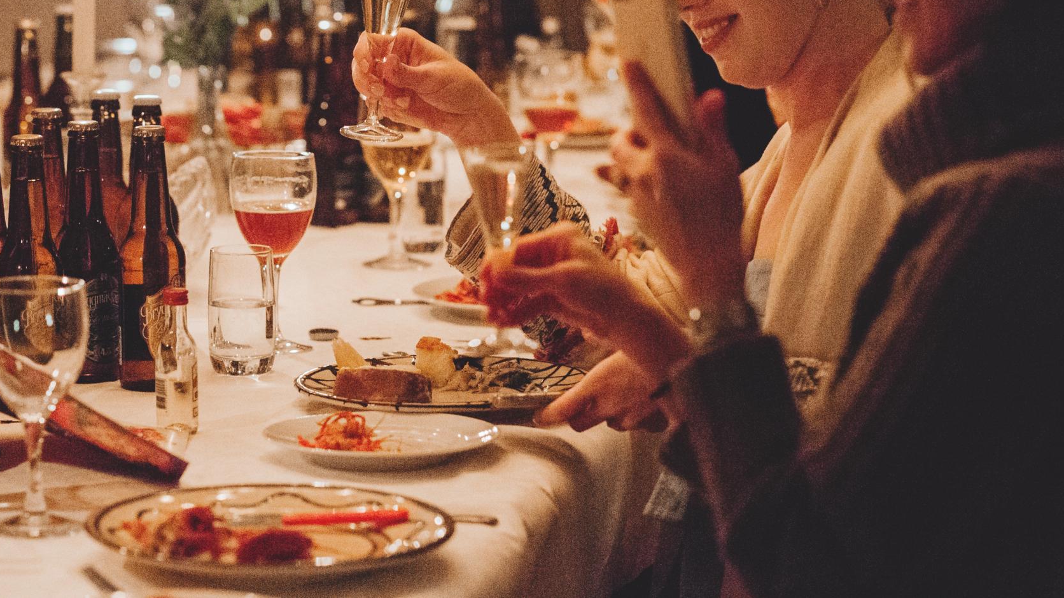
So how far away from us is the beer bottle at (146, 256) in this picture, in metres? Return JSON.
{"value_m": 2.16}
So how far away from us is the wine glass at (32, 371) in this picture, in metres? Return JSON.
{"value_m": 1.78}
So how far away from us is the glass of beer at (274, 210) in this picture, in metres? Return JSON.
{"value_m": 2.26}
